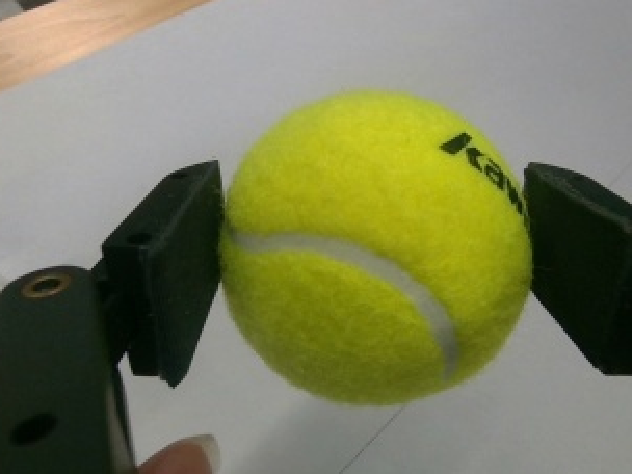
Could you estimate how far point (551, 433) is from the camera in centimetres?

Looks like 20.2 centimeters.

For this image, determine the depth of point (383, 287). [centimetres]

It's about 6.3 centimeters away.

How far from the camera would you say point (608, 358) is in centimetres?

Looks like 7.7 centimeters.

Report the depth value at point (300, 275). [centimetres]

About 6.6 centimeters.

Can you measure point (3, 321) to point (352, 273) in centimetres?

roughly 4.9 centimeters

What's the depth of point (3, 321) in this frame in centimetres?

Estimated at 6.6 centimeters.

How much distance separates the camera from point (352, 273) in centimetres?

Looks like 6.3 centimeters.

